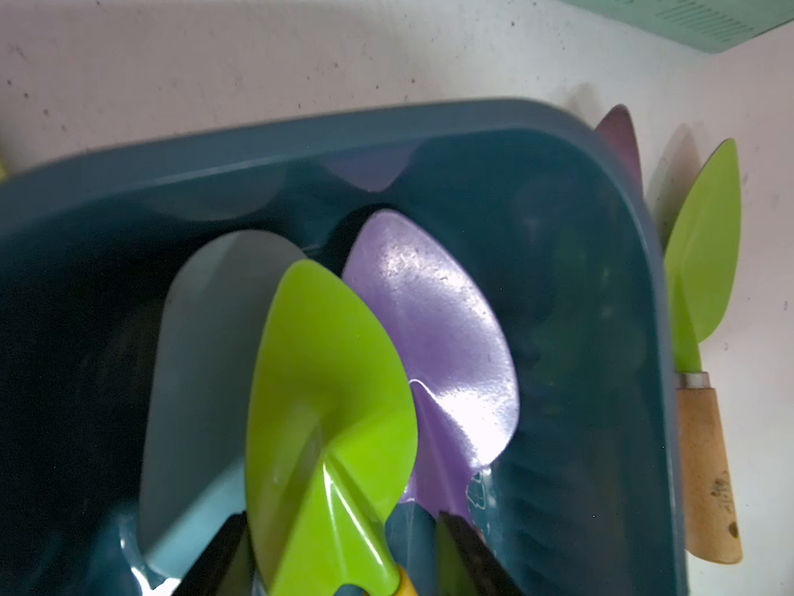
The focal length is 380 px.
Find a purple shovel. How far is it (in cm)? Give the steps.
Location: (429, 306)
Edge pixels: (400, 214), (469, 482)
Size in the image = √((469 − 400)² + (482 − 214)²) = 277 px
Actual size ≈ 10.0 cm
Distance from the camera = focal length × actual size ÷ size in the image = 380 × 10.0 ÷ 277 = 13.7 cm
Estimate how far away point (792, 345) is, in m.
0.274
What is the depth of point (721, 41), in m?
0.196
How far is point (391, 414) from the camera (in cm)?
9.9
